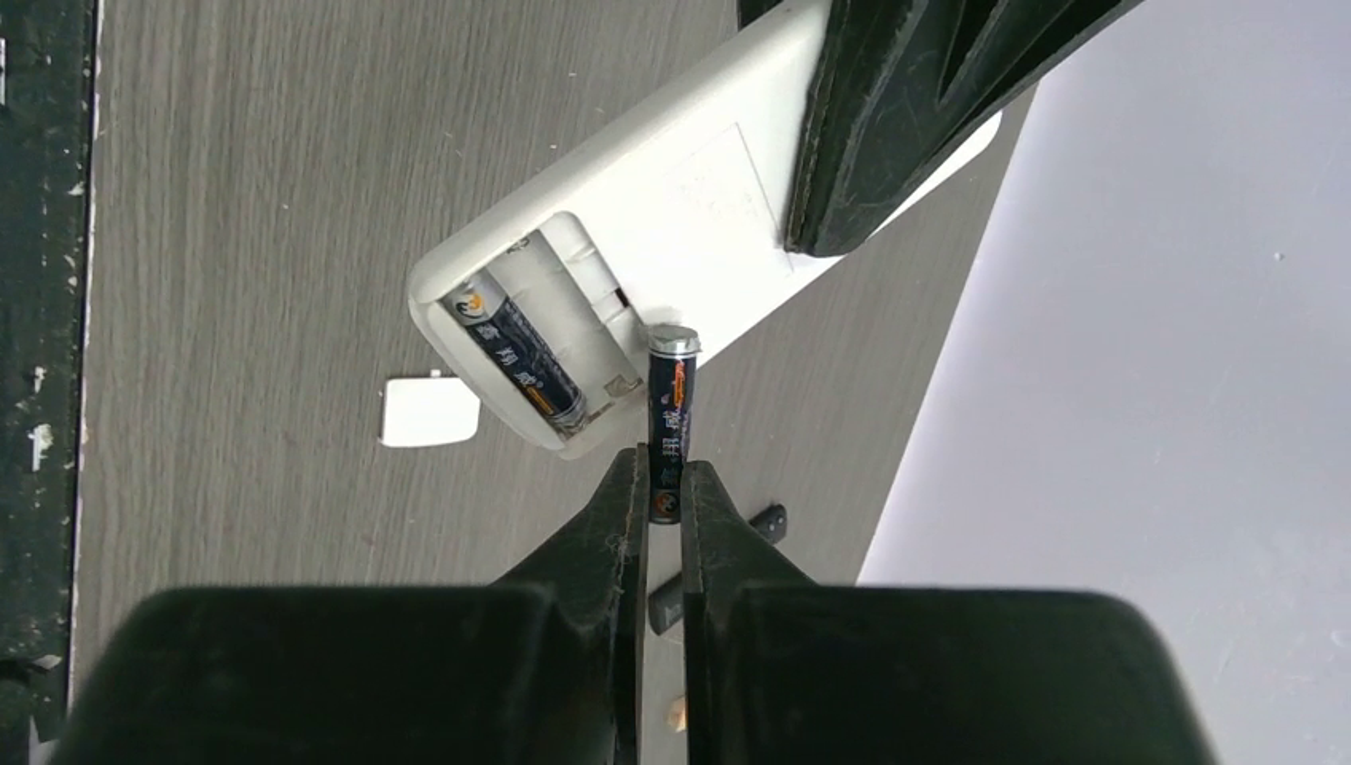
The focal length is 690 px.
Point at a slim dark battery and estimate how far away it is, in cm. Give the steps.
Position in the image: (673, 341)
Edges: (668, 523), (674, 326)
Apparent size = sqrt((674 - 668)^2 + (523 - 326)^2) = 197 px
Actual size: about 3.8 cm
Depth = focal length * actual size / apparent size = 690 * 3.8 / 197 = 13.3 cm
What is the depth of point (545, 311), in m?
0.134
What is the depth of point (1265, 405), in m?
0.583
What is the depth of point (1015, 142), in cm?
68.7
